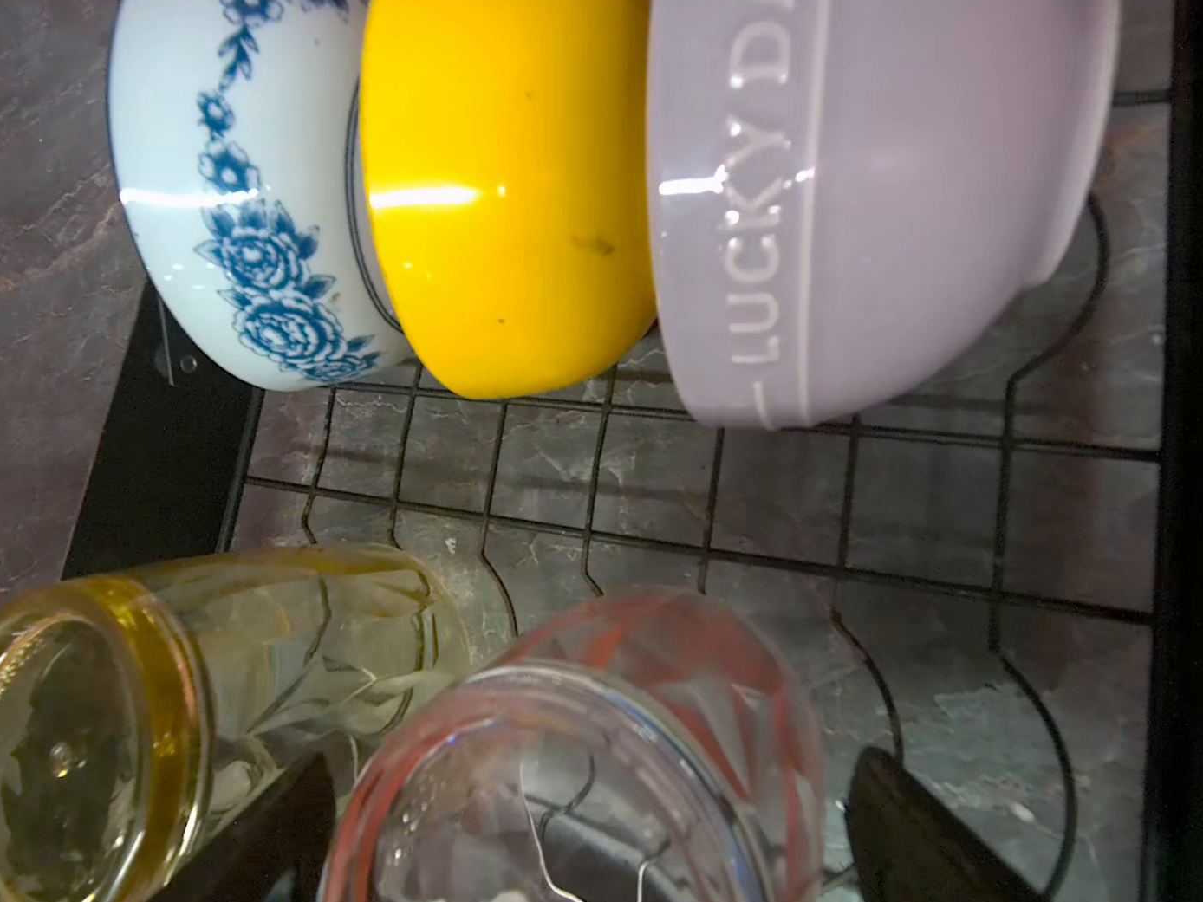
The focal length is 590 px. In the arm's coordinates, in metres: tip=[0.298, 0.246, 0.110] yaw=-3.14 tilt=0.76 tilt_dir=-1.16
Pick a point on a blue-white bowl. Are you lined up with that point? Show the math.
Blue-white bowl: at (239, 204)
Where the gripper would land if lowered vertically: (685, 696)
Offset right in the picture ≈ -0.074 m
Offset up in the picture ≈ 0.108 m
Picture right, in the arm's axes = (cos(yaw), sin(yaw)) = (cos(-3.14), sin(-3.14)) = (-1.000, -0.002)
Picture up, in the arm's axes = (-sin(yaw), cos(yaw)) = (0.002, -1.000)
Move = offset right × picture right + offset up × picture up = -0.074 × (-1.000, -0.002) + 0.108 × (0.002, -1.000) = (0.074, -0.108) m
Goal = tip + move = (0.298, 0.246) + (0.074, -0.108) = (0.372, 0.138) m
Distance to move = √(0.074² + (-0.108)²) = 0.131 m
Lined up (within 0.02 m)? 0.131 ≥ 0.02, so no
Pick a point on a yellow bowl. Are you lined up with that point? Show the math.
Yellow bowl: at (499, 178)
Where the gripper would land if lowered vertically: (685, 696)
Offset right in the picture ≈ -0.012 m
Offset up in the picture ≈ 0.101 m
Picture right, in the arm's axes = (cos(yaw), sin(yaw)) = (cos(-3.14), sin(-3.14)) = (-1.000, -0.002)
Picture up, in the arm's axes = (-sin(yaw), cos(yaw)) = (0.002, -1.000)
Move = offset right × picture right + offset up × picture up = -0.012 × (-1.000, -0.002) + 0.101 × (0.002, -1.000) = (0.012, -0.101) m
Goal = tip + move = (0.298, 0.246) + (0.012, -0.101) = (0.310, 0.145) m
Distance to move = √(0.012² + (-0.101)²) = 0.102 m
Lined up (within 0.02 m)? 0.102 ≥ 0.02, so no
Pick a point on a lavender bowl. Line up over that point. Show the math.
Lavender bowl: at (869, 186)
Where the gripper would land if lowered vertically: (685, 696)
Offset right in the picture ≈ 0.050 m
Offset up in the picture ≈ 0.083 m
Picture right, in the arm's axes = (cos(yaw), sin(yaw)) = (cos(-3.14), sin(-3.14)) = (-1.000, -0.002)
Picture up, in the arm's axes = (-sin(yaw), cos(yaw)) = (0.002, -1.000)
Move = offset right × picture right + offset up × picture up = 0.050 × (-1.000, -0.002) + 0.083 × (0.002, -1.000) = (-0.050, -0.083) m
Goal = tip + move = (0.298, 0.246) + (-0.050, -0.083) = (0.248, 0.163) m
Distance to move = √((-0.050)² + (-0.083)²) = 0.097 m
Lined up before moving (within 0.02 m)? 0.097 ≥ 0.02, so no
